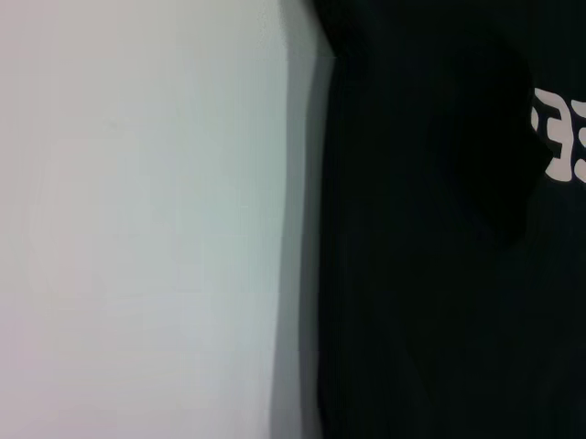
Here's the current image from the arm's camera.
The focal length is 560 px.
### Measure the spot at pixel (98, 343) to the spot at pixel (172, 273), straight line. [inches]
Straight line: 1.2 inches.

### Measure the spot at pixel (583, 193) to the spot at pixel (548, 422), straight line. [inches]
Straight line: 5.2 inches.

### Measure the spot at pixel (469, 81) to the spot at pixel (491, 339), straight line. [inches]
Straight line: 4.8 inches.

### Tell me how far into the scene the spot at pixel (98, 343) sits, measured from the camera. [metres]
I'd say 0.160 metres.

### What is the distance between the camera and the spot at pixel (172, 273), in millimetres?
Somewhere near 175 millimetres.

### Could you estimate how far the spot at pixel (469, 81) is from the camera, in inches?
Estimated at 10.5 inches.

